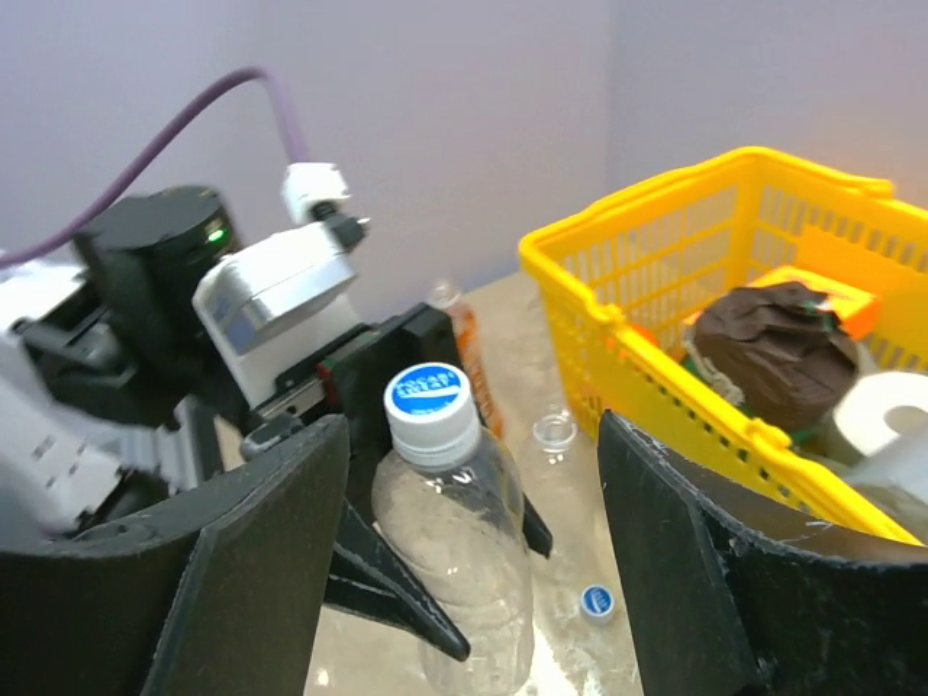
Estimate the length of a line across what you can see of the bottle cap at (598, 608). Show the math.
Physical size ≈ 3.2 cm
Endpoints: (598, 585), (598, 622)
Size in pixels = 622 − 585 = 37 px
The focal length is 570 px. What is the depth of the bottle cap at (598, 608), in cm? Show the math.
Depth = focal length × physical size ÷ size in pixels = 570 × 3.2 ÷ 37 = 49.3 cm
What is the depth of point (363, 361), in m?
0.238
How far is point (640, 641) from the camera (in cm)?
10.9
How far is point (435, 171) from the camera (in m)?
0.806
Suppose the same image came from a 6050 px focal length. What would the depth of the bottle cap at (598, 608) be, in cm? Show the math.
Depth = focal length × physical size ÷ size in pixels = 6050 × 3.2 ÷ 37 = 523.2 cm
